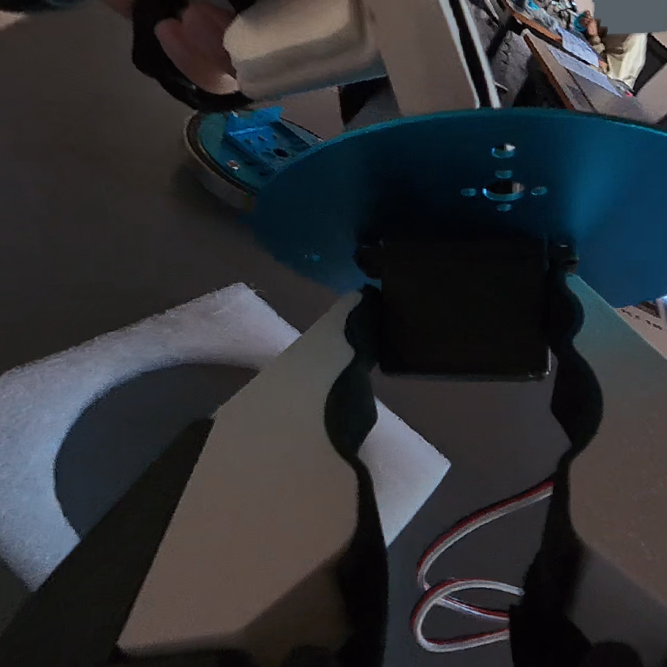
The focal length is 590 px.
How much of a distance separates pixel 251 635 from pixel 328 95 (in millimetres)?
442

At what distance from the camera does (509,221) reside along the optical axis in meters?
0.12

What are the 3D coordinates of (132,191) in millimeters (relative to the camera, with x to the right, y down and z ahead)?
(-84, -64, 298)

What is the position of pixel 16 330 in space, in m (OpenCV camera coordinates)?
(-0.098, -0.001, 0.226)

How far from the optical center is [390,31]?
13.4 centimetres

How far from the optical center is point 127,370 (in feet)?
0.74

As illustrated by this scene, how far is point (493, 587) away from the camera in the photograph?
0.659 feet

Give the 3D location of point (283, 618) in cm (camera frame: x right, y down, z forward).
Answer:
(-0.4, 3.1, 6.8)

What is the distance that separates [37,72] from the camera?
1.107 ft

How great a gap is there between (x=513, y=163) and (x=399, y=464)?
148 mm

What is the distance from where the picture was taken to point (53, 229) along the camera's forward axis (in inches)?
10.43

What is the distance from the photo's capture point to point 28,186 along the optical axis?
0.907 feet

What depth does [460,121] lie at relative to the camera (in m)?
0.10

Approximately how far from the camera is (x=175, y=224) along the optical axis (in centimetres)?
29.1
